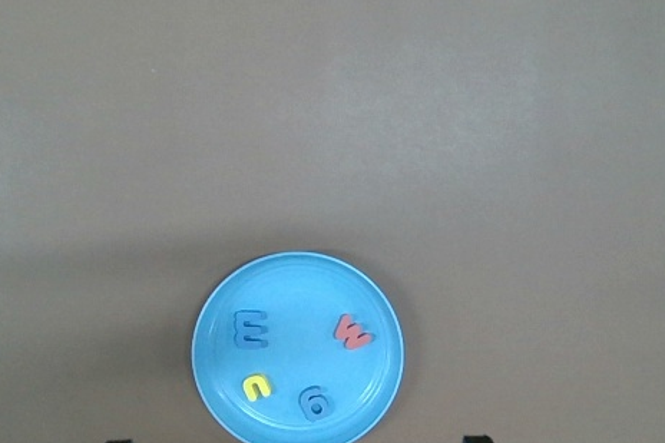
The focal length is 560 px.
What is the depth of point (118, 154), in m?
0.52
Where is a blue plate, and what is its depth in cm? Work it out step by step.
Position in the image: (297, 351)
Opposite edges: (192, 354), (403, 354)
Span in the image = 403 − 192 = 211 px
Real span ≈ 19.6 cm
Distance from the camera = focal length × real span ÷ span in the image = 560 × 19.6 ÷ 211 = 52.0 cm
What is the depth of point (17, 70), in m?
0.51
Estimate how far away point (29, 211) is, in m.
0.52
